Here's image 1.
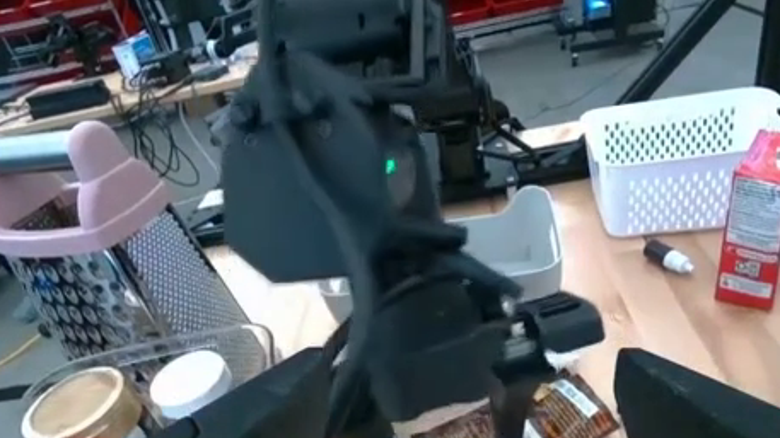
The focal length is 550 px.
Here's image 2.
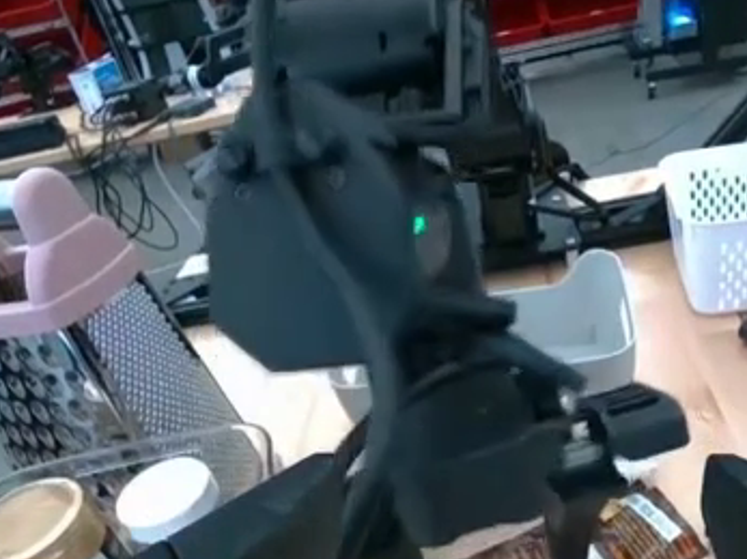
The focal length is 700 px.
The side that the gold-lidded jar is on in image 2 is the left.
